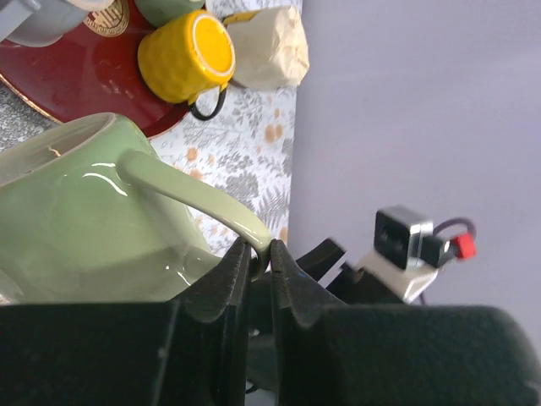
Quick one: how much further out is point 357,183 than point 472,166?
11.2 centimetres
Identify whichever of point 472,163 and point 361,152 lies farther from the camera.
Point 361,152
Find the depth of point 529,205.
59.9 centimetres
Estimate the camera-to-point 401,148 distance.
70.2 centimetres
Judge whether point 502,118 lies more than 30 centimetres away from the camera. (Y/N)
Y
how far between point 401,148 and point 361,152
8.6 centimetres
